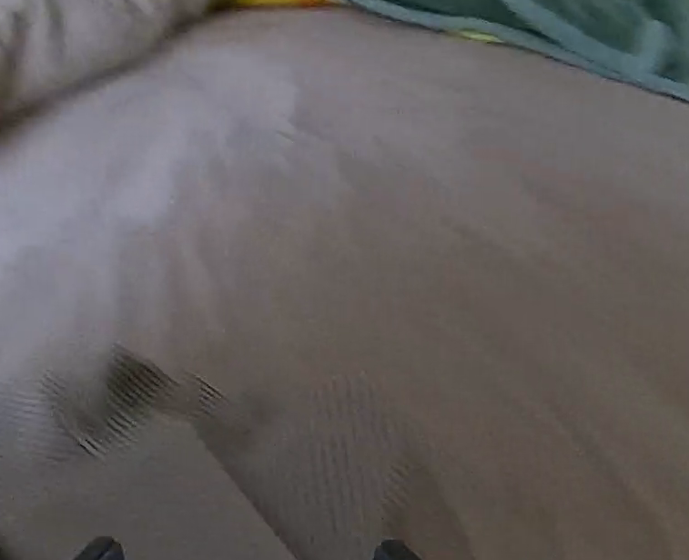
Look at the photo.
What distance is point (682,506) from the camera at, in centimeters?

From where the picture was taken, point (682,506) is about 29 centimeters away.

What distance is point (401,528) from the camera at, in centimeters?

From where the picture was taken, point (401,528) is about 28 centimeters away.

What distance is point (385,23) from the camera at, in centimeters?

From where the picture was taken, point (385,23) is about 85 centimeters away.

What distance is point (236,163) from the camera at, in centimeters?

From where the picture was taken, point (236,163) is about 55 centimeters away.

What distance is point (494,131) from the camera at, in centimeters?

From where the picture was taken, point (494,131) is about 58 centimeters away.

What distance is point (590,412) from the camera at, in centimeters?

From where the picture was taken, point (590,412) is about 34 centimeters away.

